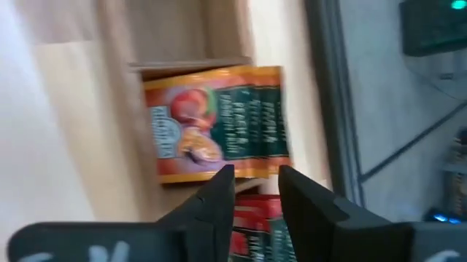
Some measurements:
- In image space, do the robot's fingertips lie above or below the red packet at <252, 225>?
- above
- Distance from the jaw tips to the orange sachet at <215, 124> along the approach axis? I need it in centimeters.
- 3.4 centimeters
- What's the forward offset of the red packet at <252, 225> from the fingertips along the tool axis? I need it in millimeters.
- 9 millimeters
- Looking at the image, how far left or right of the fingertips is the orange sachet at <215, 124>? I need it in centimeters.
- 2.1 centimeters left
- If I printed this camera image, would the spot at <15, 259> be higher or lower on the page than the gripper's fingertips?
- lower
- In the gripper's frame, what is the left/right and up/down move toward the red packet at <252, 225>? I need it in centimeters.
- 0.1 centimeters left, 3.9 centimeters down
